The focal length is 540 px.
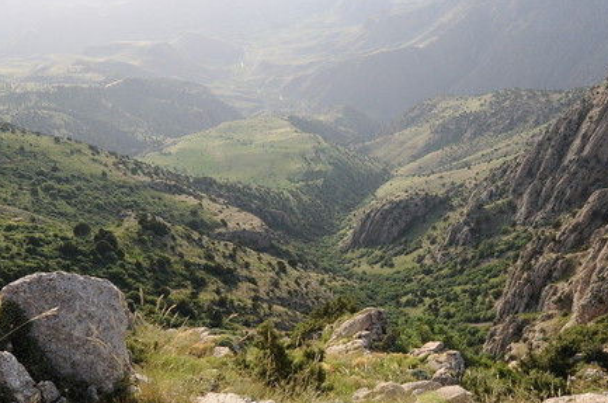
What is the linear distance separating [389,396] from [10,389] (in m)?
9.12

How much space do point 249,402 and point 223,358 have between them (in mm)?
7203

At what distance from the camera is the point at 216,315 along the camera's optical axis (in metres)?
79.0

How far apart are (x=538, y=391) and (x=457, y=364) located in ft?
15.6

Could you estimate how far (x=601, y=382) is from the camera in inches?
788

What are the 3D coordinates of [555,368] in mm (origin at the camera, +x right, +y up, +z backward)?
(12499, -8311, -24924)

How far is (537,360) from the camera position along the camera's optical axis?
27.3 m

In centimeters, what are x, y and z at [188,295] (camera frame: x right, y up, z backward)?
(-1500, -1298, -7422)

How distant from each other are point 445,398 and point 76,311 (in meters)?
8.12

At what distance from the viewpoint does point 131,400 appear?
6.97 metres

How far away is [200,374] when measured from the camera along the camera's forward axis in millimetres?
9886

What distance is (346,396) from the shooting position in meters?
12.7

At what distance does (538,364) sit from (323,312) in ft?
58.6

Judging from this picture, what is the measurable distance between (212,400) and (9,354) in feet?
8.93

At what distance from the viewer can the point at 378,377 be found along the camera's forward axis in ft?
56.7

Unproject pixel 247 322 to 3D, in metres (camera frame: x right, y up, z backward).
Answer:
(-7.74, -17.73, -78.42)

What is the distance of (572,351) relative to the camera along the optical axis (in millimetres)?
27517

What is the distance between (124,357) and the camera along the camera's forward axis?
7.69 m
